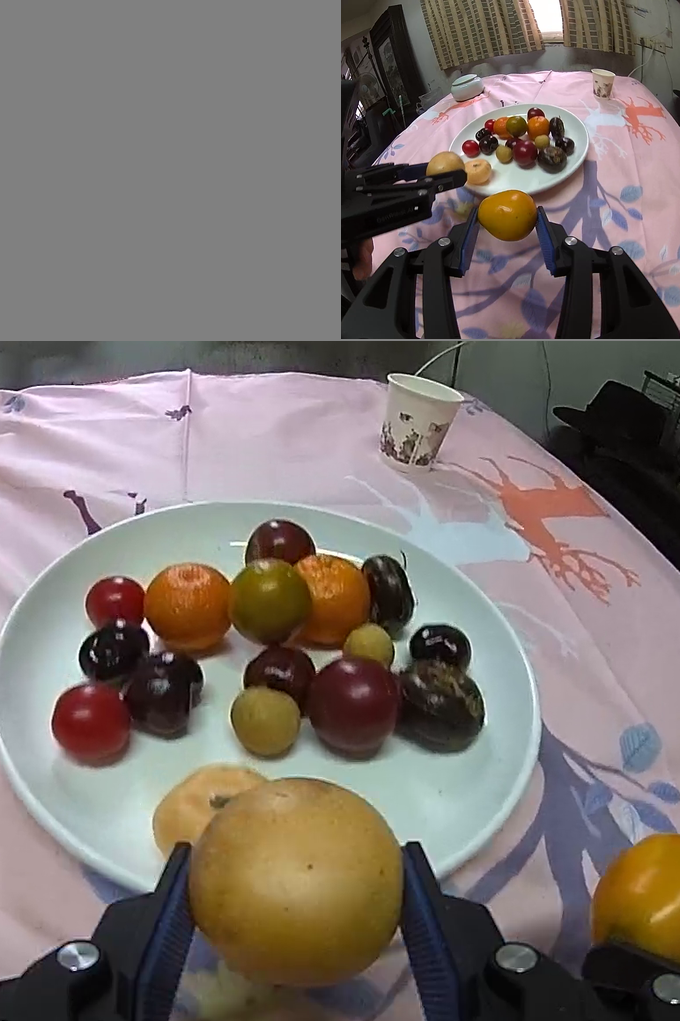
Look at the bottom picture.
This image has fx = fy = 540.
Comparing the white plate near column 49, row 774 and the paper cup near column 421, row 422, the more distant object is the paper cup.
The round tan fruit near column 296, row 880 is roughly 43 millimeters across.
